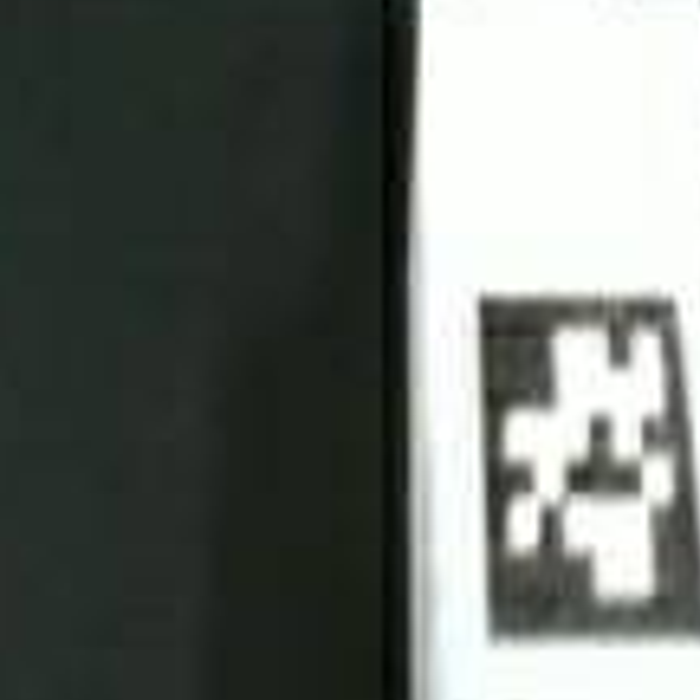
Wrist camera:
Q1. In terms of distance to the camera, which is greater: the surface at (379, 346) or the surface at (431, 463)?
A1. surface at (379, 346)

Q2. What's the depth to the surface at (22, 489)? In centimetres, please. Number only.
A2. 12.2

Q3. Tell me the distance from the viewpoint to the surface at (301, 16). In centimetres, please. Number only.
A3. 14.5

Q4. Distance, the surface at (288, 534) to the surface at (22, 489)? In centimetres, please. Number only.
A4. 3.1

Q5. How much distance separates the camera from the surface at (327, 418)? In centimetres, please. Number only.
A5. 12.5

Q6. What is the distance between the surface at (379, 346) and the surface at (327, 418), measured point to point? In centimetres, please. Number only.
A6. 0.8

